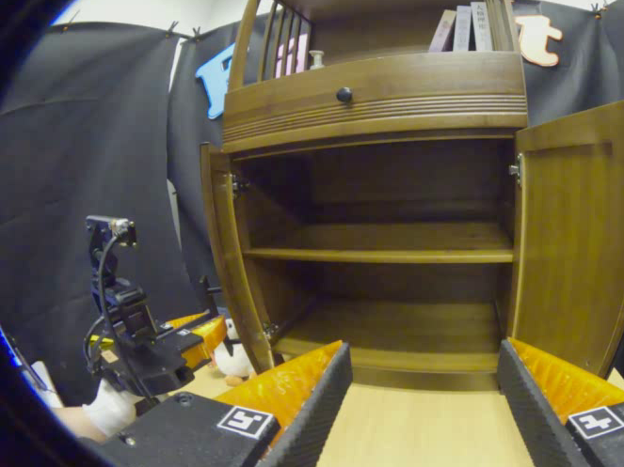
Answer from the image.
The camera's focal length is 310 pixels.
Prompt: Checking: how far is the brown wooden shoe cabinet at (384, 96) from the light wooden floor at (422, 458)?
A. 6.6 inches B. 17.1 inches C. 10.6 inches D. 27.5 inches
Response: D. 27.5 inches

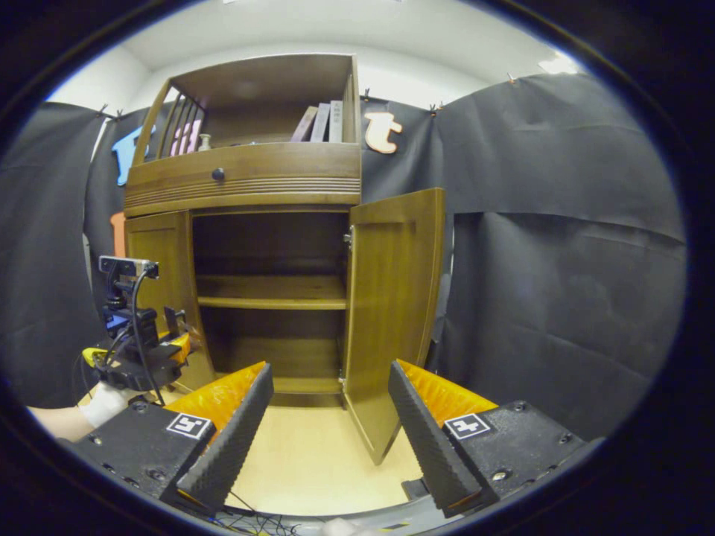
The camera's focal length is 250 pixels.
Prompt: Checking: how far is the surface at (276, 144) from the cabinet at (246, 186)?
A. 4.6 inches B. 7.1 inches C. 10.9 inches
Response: A. 4.6 inches

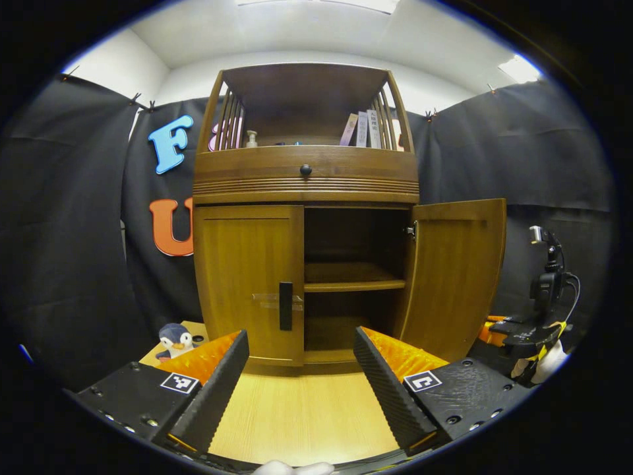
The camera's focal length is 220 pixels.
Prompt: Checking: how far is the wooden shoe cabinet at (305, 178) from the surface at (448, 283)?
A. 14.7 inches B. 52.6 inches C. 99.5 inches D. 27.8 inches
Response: A. 14.7 inches

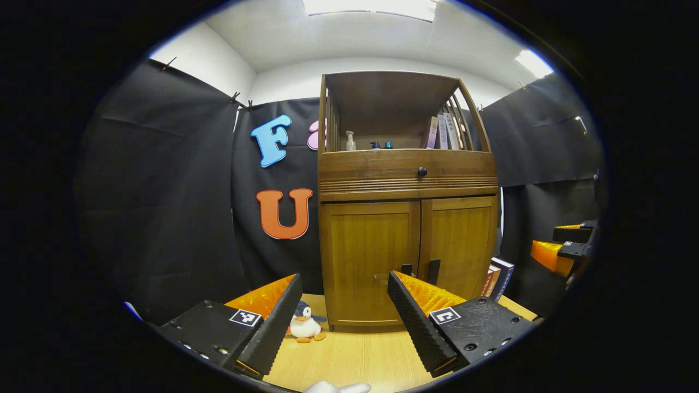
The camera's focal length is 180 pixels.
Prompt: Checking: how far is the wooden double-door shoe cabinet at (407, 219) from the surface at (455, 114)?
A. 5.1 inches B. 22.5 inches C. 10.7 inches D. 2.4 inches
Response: B. 22.5 inches

